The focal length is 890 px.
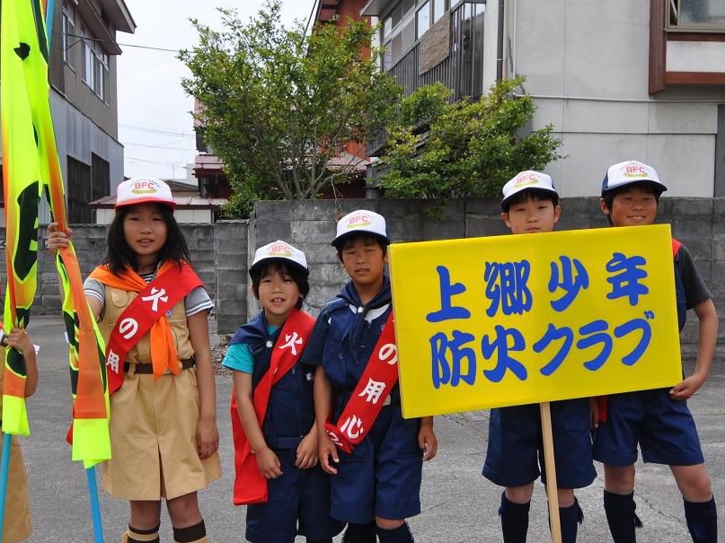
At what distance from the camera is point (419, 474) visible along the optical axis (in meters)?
3.37

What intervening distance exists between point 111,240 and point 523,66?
26.5 ft

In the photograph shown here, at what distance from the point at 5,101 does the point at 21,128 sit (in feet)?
0.39

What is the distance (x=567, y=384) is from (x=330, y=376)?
37.1 inches

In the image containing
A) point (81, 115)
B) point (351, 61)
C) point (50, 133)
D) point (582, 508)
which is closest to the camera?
point (50, 133)

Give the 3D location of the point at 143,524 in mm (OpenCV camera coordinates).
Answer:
(-819, 946, 3259)

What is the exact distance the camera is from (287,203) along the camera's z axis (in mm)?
9153

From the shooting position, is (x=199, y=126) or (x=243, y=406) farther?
(x=199, y=126)

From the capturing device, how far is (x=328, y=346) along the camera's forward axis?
11.1ft

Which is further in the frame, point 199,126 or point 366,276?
point 199,126

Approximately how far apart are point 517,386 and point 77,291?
1.70 metres

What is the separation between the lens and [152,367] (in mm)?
3260

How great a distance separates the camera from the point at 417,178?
889cm

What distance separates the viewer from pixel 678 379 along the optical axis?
11.8 ft

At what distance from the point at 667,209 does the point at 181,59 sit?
17.9 feet

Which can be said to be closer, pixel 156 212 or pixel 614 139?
pixel 156 212

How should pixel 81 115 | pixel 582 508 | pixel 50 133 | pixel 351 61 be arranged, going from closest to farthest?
pixel 50 133 → pixel 582 508 → pixel 351 61 → pixel 81 115

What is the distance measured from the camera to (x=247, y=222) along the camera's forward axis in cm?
1165

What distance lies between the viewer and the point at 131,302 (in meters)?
3.29

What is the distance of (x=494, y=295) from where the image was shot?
3531 millimetres

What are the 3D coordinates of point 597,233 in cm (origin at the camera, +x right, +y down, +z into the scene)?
(93, -15, 357)

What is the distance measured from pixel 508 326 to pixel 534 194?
0.56 metres

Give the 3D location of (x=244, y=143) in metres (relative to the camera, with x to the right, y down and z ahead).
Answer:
(-1.33, -1.44, 10.01)
